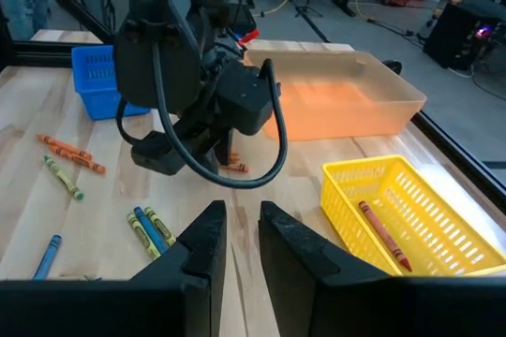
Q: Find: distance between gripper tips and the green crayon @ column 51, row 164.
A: 13.6 in.
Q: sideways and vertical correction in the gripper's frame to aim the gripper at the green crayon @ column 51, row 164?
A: 8.6 in to the left, 2.9 in down.
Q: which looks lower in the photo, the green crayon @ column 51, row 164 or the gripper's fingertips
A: The gripper's fingertips.
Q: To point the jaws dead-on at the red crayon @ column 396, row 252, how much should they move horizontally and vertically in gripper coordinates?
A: 7.0 in to the right, 5.6 in down.
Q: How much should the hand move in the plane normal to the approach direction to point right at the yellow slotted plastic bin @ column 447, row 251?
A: 8.8 in to the right, 5.3 in down.
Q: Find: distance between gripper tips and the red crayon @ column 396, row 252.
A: 11.2 in.
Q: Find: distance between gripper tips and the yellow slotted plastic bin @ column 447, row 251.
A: 12.2 in.
